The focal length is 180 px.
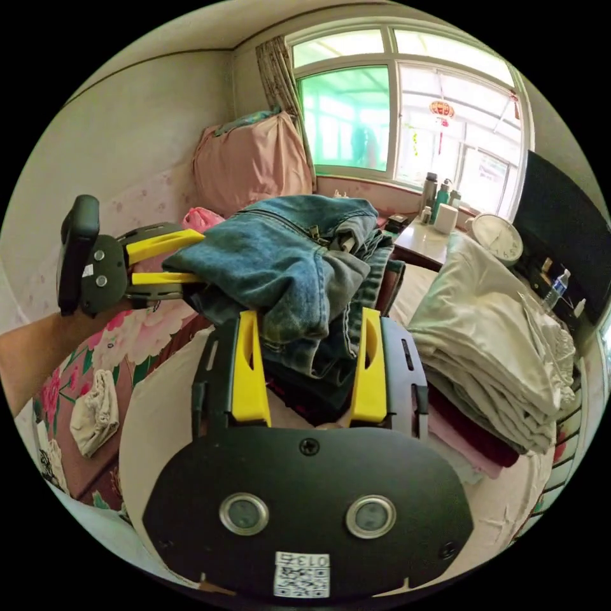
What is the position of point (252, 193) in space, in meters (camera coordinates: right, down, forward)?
(-0.405, -0.880, 1.132)

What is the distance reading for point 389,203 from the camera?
1031 millimetres

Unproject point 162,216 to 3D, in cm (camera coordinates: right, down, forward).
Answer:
(-145.1, -94.8, 129.7)

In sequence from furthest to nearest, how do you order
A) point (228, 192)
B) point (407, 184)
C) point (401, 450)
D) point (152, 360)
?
point (228, 192) → point (407, 184) → point (152, 360) → point (401, 450)

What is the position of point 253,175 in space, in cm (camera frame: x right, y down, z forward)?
(-38.1, -97.6, 103.6)

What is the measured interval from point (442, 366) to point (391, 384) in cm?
15.4

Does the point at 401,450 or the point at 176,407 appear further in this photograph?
the point at 176,407

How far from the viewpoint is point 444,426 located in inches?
6.87

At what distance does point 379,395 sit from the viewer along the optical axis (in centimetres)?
6.4

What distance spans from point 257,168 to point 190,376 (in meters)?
1.35

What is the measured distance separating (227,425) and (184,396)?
31.4 cm

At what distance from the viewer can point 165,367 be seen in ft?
0.99

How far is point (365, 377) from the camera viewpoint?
0.233 feet

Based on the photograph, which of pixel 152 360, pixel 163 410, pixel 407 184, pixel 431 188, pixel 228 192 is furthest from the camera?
pixel 228 192

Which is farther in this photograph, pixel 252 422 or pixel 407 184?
pixel 407 184

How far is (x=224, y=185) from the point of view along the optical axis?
1179mm

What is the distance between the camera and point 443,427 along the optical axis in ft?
0.58

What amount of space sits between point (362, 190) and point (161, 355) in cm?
145.7

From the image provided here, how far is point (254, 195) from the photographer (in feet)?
3.73

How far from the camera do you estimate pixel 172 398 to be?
0.26 metres

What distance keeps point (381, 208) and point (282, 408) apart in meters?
1.34
